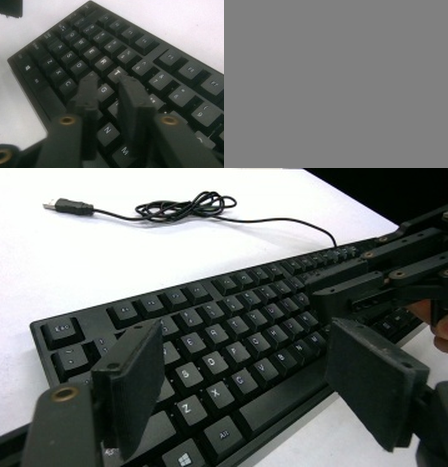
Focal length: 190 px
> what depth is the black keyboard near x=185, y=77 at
5.8 in
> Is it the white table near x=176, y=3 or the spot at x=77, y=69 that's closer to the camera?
the spot at x=77, y=69
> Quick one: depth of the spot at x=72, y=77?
6.8 in
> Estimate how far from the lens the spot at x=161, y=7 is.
9.1 in
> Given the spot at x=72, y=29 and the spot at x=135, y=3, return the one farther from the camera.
the spot at x=135, y=3
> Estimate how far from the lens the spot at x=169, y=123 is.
2.7 in
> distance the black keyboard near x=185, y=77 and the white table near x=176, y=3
5.0 in
